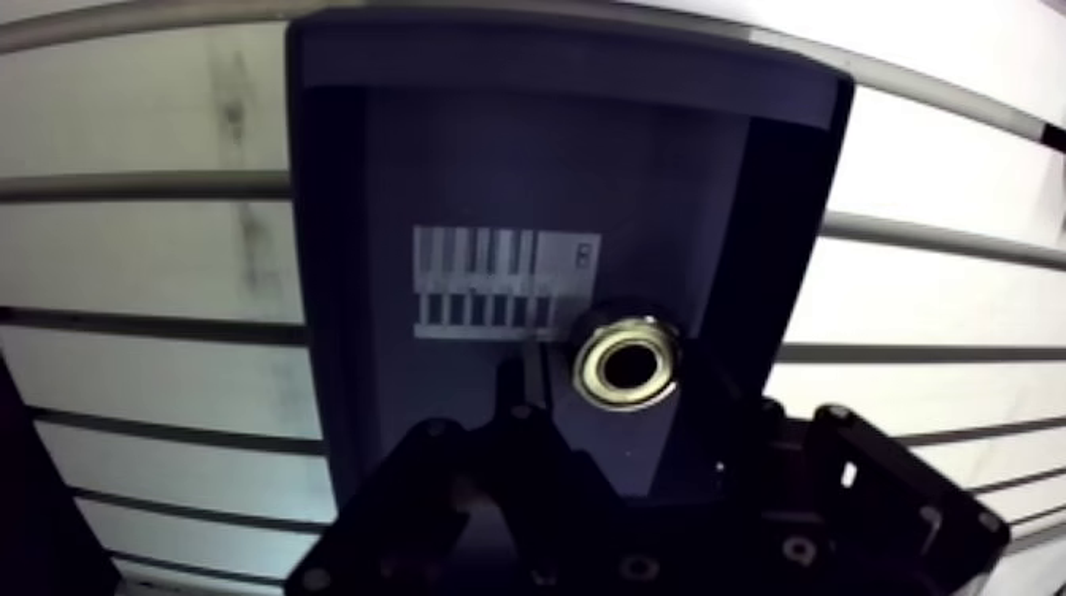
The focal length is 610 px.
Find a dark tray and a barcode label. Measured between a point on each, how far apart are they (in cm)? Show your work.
Dark tray: pixel (478, 160), depth: about 15.0 cm
Barcode label: pixel (505, 284), depth: about 16.9 cm
Offset in the image plane: about 3.1 cm
Depth offset = 16.9 - 15.0 = 1.9 cm
Straight-line distance = sqrt(offset in the image plane^2 + depth offset^2) = sqrt(3.1^2 + 1.9^2) = 3.6 cm
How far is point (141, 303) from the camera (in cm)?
17.3
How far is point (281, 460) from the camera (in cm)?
21.3
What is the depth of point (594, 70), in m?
0.116
